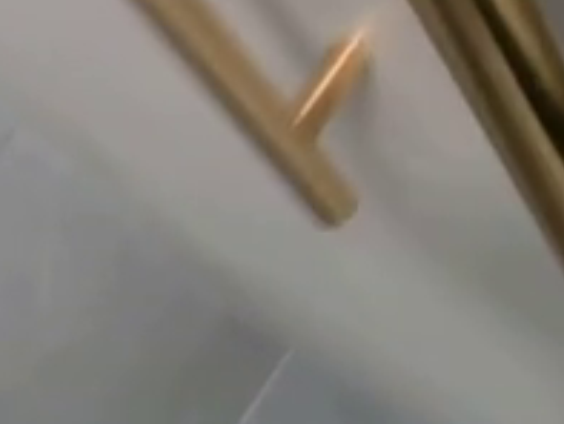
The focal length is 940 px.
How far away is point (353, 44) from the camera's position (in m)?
0.21

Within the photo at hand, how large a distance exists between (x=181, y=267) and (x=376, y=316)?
1.003 ft

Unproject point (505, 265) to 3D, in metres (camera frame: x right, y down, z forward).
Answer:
(0.066, 0.015, 0.296)

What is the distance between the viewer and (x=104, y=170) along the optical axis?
568mm

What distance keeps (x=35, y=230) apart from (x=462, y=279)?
14.99 inches

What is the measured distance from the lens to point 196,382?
0.80 metres

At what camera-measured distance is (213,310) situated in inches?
30.57

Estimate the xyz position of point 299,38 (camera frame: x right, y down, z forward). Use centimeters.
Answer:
(0.4, -4.1, 22.2)

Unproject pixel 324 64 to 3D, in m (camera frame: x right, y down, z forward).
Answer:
(0.009, -0.033, 0.209)

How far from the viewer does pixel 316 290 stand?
48.1 cm

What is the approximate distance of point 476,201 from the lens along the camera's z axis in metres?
0.26

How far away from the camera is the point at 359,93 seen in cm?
23.2

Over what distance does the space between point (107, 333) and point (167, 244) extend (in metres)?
0.08

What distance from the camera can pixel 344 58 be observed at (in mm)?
206

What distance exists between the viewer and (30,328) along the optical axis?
66.1 cm
